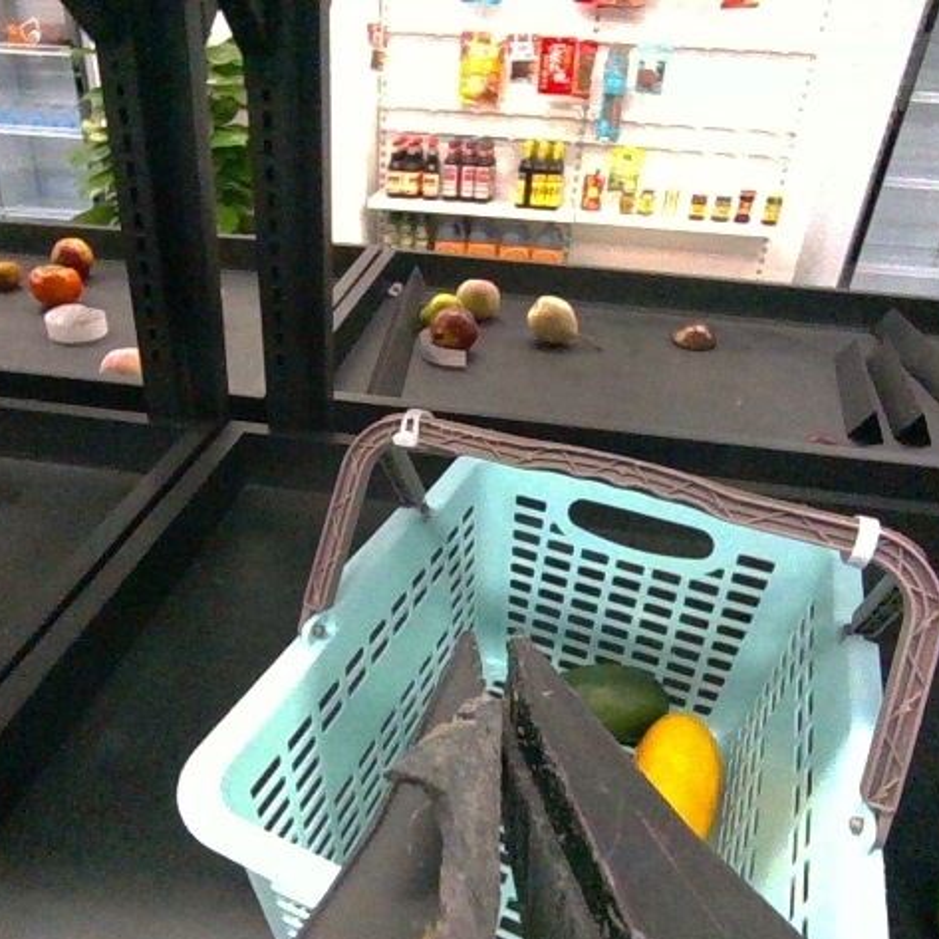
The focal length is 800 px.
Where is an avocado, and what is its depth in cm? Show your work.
Pixel: (620, 695)
Endpoints: (593, 666), (651, 723)
Size in the image = sqrt((651 - 593)^2 + (723 - 666)^2) = 81 px
Real size: about 5.9 cm
Depth = focal length * real size / size in the image = 800 * 5.9 / 81 = 58.3 cm
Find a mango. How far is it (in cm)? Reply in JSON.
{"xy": [679, 767], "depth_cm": 52.9}
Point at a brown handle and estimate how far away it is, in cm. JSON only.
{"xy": [622, 475], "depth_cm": 37.0}
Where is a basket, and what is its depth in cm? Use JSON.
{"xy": [386, 658], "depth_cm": 50.4}
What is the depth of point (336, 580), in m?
0.431
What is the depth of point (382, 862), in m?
0.066
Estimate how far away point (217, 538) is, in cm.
84.7
